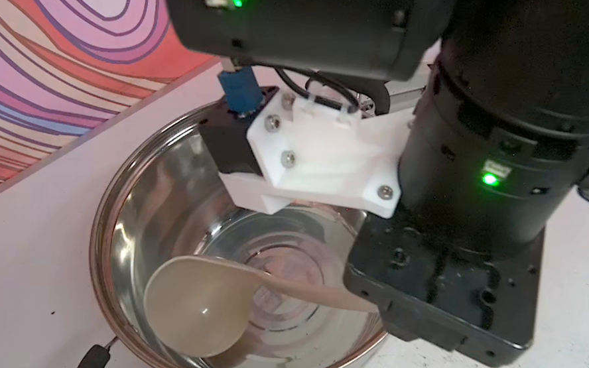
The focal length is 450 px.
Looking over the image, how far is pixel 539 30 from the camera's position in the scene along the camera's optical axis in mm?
98

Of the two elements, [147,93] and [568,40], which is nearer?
[568,40]

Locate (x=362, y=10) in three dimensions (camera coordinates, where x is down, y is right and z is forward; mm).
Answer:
(-34, 15, 94)

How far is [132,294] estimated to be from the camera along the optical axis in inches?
13.77

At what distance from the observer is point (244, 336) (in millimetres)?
409

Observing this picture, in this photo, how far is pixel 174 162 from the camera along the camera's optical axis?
40.6 centimetres

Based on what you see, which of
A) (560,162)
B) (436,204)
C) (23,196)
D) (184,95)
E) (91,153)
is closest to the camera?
(560,162)

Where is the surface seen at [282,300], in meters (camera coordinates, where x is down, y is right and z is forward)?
(0.105, -0.010, 0.429)

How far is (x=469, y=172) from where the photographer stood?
0.130m

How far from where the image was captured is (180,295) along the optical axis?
1.154 ft

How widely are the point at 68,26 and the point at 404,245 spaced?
52.9cm

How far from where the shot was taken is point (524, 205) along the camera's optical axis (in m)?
0.132

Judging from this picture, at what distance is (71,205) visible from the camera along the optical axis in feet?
1.711

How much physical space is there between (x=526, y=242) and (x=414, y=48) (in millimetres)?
89

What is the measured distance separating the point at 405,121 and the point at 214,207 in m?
0.298

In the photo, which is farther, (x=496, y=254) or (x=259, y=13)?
(x=496, y=254)

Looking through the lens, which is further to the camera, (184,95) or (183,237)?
(184,95)

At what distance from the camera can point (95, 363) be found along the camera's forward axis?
11.18 inches

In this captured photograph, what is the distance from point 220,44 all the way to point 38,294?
43.6cm

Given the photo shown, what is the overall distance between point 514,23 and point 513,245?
0.253 ft

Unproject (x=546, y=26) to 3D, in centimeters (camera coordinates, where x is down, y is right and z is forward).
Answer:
(-3.3, 5.7, 9.7)

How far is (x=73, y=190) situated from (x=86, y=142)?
0.298 feet

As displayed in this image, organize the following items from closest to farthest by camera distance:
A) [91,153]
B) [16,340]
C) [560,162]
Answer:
[560,162] → [16,340] → [91,153]
